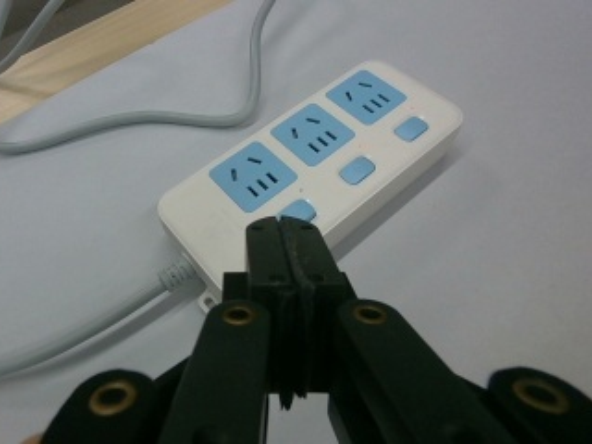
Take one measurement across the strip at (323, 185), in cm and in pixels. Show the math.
True size ≈ 7.6 cm
Edges: (278, 116), (353, 229)
Size in pixels = √((353 − 278)² + (229 − 116)²) = 136 px
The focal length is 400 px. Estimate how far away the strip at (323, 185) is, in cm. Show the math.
Distance = focal length × true size / size in pixels = 400 × 7.6 / 136 = 22.4 cm
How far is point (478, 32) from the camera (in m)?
0.307
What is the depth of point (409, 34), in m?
0.310
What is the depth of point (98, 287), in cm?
21.3
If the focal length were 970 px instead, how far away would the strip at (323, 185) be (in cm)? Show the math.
Distance = focal length × true size / size in pixels = 970 × 7.6 / 136 = 54.2 cm
